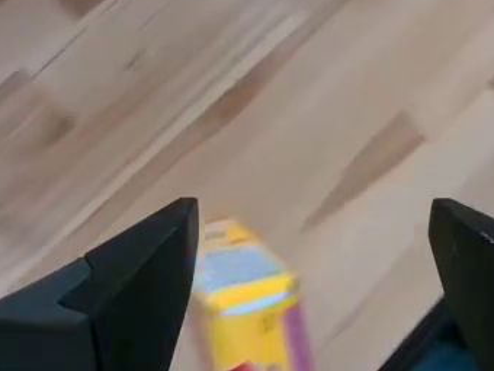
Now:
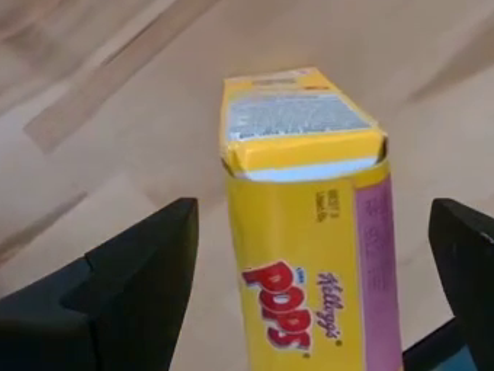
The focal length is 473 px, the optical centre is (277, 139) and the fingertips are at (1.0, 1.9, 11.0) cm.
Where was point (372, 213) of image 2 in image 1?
[293, 324]
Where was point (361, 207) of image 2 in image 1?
[286, 321]
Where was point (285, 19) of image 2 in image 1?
[207, 187]
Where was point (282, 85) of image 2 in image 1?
[216, 240]
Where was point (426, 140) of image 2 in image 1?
[318, 259]
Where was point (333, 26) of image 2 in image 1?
[242, 187]
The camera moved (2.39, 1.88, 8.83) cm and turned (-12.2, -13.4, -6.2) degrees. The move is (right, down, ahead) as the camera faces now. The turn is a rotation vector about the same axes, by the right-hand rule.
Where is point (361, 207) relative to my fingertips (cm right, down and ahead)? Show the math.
Same point in image 1: (286, 321)
Lens distortion: small, but there's too little parallax to triangulate reliably
Estimated depth ~ 10.6 cm
Right of the camera = (x - centre x) * depth / focal length = (361 - 277) * 10.6 / 473 = 1.9 cm
Down from the camera = (y - centre y) * depth / focal length = (207 - 139) * 10.6 / 473 = 1.5 cm
Offset = (right, down, depth) - fingertips = (1.9, 1.5, 10.6) - (1.0, 1.9, 11.0) = (0.9, -0.4, -0.4) cm
Is that point where the fingertips would close? yes
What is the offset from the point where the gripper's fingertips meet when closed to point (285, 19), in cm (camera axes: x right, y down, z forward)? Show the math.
Same point in image 1: (207, 187)
Lens distortion: small
Without the rotation = (207, 187) rotated by (12.2, 13.4, 6.2) degrees = (319, 84)
Parallax in y = 84 - 19 = 65 px
Pixels from centre = 84 - 139 = -55 px
Depth = (focal length * move down - pixels from centre * move ahead) / parallax = (473 * 1.88 - (-55) * 8.83) / 65 = (889.24 - (-485.65)) / 65 = 1374.89 / 65 = 21.2 cm
Right of the camera = (x - centre x) * depth / focal length = (285 - 277) * 21.2 / 473 = 0.4 cm
Down from the camera = (y - centre y) * depth / focal length = (19 - 139) * 21.2 / 473 = -5.4 cm
Offset = (right, down, depth) - fingertips = (0.4, -5.4, 21.2) - (1.0, 1.9, 11.0) = (-0.6, -7.3, 10.2) cm
Is that point where the fingertips would close? no
